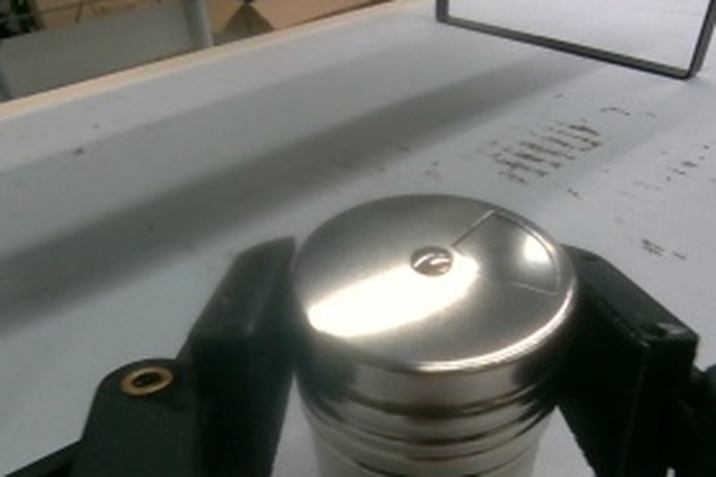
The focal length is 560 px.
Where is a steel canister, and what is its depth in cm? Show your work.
Pixel: (432, 280)
Endpoints: (301, 383), (550, 383)
Apparent size = 550 - 301 = 249 px
Physical size ≈ 3.3 cm
Depth = focal length * physical size / apparent size = 560 * 3.3 / 249 = 7.4 cm
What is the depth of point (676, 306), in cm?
18.3
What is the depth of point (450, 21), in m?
0.450
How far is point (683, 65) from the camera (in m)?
0.359
